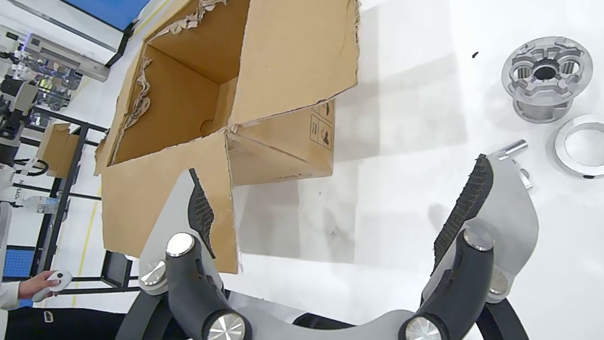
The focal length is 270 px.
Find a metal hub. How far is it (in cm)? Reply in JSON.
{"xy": [548, 81], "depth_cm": 18.9}
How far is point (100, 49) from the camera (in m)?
3.695
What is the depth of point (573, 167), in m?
0.206
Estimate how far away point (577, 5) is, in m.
0.238
